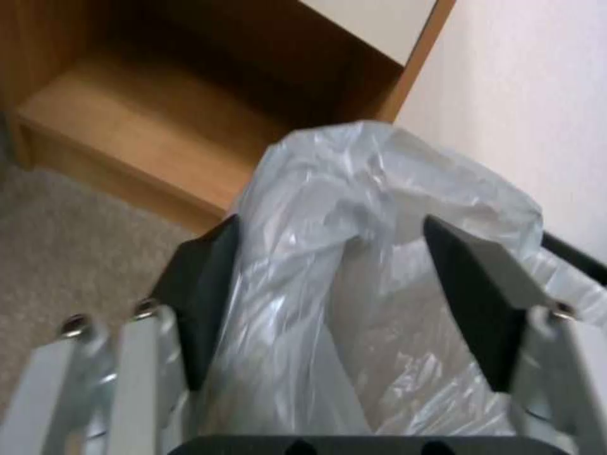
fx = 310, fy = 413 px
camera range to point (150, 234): 404 mm
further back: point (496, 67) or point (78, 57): Point (496, 67)
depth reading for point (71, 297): 334 mm
